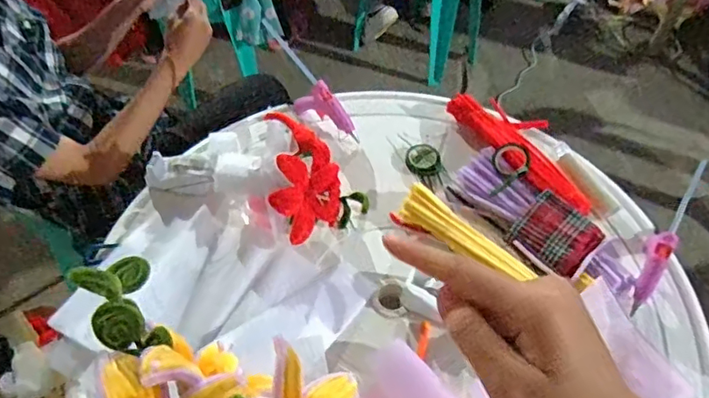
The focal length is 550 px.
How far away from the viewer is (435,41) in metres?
2.023

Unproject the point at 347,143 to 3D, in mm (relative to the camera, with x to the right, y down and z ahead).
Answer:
(-13, -97, 957)

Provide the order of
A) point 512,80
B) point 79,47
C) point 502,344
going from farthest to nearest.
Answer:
1. point 512,80
2. point 79,47
3. point 502,344

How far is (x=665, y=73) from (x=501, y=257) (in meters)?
1.755

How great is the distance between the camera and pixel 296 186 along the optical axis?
75.0 cm

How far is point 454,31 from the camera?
2071mm

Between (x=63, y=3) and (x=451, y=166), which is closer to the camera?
(x=451, y=166)

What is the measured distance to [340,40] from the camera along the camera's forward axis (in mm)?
2273

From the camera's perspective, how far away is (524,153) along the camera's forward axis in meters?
0.873

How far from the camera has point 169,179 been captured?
0.862m

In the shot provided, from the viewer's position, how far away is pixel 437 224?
82.4 cm

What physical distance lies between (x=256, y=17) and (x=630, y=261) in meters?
1.366

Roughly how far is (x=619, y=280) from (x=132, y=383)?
0.671 meters

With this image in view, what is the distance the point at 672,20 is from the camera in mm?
2287

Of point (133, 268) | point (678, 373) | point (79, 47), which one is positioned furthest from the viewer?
point (79, 47)

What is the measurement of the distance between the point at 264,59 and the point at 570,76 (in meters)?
1.124

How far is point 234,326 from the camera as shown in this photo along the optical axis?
28.61 inches

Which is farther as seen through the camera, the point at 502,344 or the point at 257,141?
the point at 257,141

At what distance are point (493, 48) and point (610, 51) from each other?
0.476 m

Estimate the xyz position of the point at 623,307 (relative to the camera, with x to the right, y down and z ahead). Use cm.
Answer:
(36.8, 14.8, 75.6)

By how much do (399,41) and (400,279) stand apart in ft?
5.156

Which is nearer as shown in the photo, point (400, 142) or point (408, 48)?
point (400, 142)

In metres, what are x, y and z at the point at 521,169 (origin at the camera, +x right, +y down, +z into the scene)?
(0.264, -0.046, 0.872)
